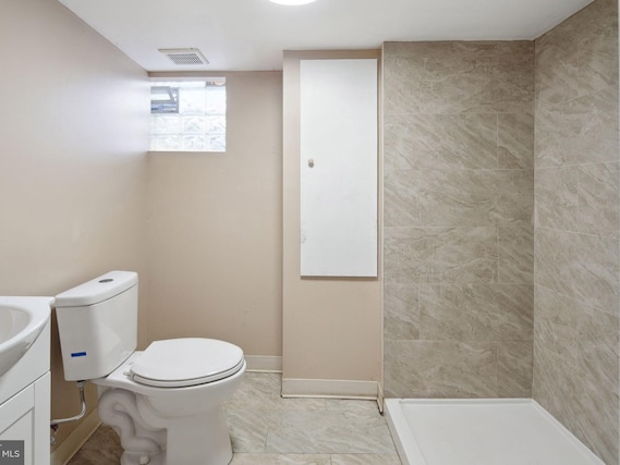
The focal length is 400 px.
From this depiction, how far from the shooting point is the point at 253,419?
7.40 ft

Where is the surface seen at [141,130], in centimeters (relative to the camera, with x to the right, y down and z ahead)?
(-113, -69, 266)

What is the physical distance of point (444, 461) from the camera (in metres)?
1.82

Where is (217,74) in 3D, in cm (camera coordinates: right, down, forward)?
(-65, -111, 281)

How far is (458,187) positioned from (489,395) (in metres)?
1.20

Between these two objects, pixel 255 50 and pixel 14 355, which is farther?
pixel 255 50

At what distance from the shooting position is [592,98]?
1841mm

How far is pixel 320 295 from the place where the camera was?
2496mm

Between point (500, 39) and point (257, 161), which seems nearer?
point (500, 39)

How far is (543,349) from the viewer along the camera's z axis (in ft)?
7.29

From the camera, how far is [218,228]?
283 centimetres

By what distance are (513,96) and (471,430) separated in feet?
5.93

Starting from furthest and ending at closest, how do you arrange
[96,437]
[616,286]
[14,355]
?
1. [96,437]
2. [616,286]
3. [14,355]

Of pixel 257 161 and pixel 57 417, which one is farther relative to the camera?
pixel 257 161

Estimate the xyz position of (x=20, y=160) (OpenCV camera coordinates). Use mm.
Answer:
(-1132, -281, 1536)

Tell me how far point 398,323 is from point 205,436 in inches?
46.6

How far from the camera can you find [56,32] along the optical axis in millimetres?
1754

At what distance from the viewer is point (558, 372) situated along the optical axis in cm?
209

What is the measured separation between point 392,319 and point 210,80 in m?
2.05

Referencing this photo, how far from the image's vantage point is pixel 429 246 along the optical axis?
2.32 m

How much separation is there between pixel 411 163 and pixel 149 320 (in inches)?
81.9

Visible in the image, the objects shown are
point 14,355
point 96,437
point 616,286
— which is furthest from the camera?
point 96,437

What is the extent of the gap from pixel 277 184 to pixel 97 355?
1555mm
